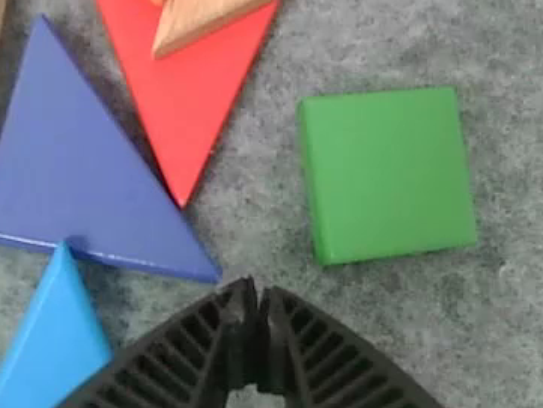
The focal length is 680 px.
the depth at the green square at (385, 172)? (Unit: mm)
139
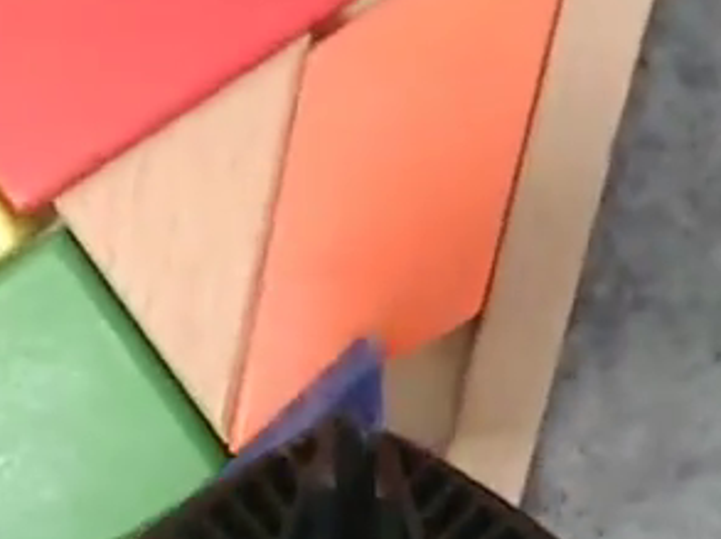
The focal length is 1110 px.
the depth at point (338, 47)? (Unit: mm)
121
